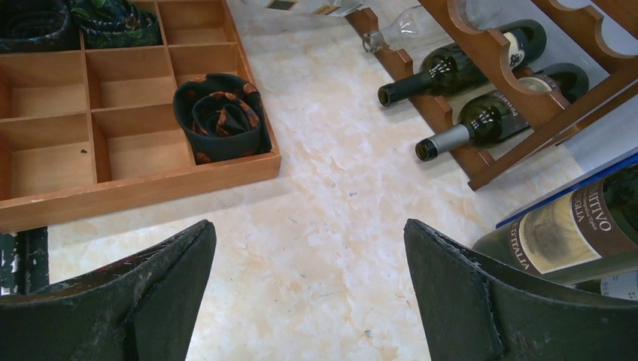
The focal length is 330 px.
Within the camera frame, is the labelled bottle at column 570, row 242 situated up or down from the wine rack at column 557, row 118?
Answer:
down
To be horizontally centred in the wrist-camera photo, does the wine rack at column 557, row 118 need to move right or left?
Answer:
left
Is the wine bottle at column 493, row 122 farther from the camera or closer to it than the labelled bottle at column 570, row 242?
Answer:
farther
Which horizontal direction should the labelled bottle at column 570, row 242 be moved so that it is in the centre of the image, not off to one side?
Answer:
left
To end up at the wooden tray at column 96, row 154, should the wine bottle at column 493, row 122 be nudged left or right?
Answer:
left
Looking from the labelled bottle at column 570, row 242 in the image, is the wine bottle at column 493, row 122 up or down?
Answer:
up
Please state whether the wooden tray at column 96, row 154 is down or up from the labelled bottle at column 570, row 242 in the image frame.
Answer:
up
